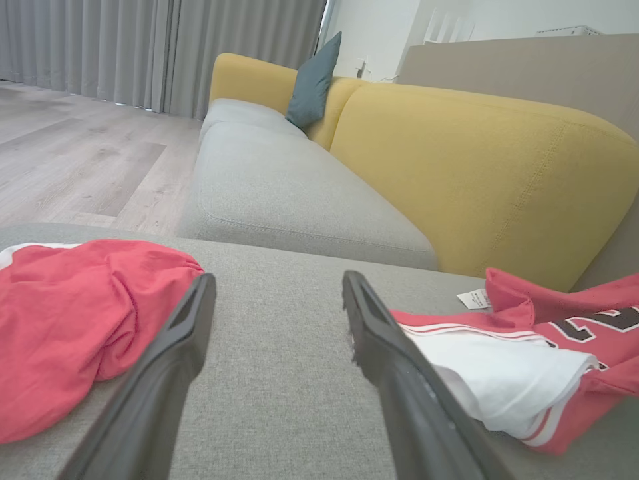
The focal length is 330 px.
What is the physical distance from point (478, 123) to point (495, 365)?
695 millimetres

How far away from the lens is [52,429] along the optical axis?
0.160 meters

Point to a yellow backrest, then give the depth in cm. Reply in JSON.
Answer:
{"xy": [483, 174], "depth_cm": 74.4}

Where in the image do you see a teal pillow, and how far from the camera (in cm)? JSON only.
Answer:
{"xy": [313, 83], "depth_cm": 179.3}

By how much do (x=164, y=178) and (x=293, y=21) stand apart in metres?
2.537

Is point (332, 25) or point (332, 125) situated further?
point (332, 25)

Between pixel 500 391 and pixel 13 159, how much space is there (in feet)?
6.172

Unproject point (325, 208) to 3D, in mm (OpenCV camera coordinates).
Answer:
(11, -68, 711)

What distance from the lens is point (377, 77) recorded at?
2.006m

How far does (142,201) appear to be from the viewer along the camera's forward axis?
1.275 m

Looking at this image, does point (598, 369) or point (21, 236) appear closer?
point (598, 369)

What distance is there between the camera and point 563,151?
64.8 cm

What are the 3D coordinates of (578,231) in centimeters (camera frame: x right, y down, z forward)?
(53.0, -1.6, 72.3)

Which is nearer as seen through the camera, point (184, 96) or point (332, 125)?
point (332, 125)

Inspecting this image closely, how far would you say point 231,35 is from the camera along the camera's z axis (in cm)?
314.0

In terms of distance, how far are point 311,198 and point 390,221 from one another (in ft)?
0.621

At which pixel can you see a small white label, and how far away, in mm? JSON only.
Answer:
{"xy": [474, 299], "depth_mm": 468}

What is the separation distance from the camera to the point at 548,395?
0.236 meters

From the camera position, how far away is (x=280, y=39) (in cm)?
328.6

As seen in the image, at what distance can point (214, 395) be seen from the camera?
21.3cm
